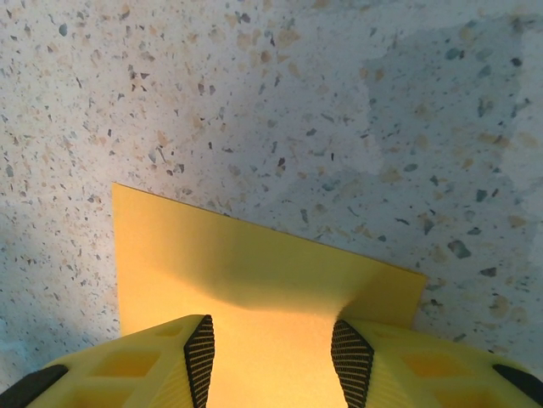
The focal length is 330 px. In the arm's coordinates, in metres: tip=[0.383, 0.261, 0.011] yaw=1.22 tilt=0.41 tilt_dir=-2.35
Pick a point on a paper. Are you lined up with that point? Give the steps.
Paper: at (254, 263)
Where the gripper would land: (283, 321)
Gap right in the picture ≈ -0.008 m
Gap up in the picture ≈ 0.017 m
Picture right, in the arm's axes = (cos(yaw), sin(yaw)) = (cos(1.22), sin(1.22)) = (0.344, 0.939)
Picture up, in the arm's axes = (-sin(yaw), cos(yaw)) = (-0.939, 0.344)
Move = gap right × picture right + gap up × picture up = -0.008 × (0.344, 0.939) + 0.017 × (-0.939, 0.344) = (-0.019, -0.002) m
Target = tip + move = (0.383, 0.261) + (-0.019, -0.002) = (0.364, 0.259) m
Distance to move = √((-0.019)² + (-0.002)²) = 0.019 m
Lined up (within 0.02 m)? 0.019 < 0.02, so yes
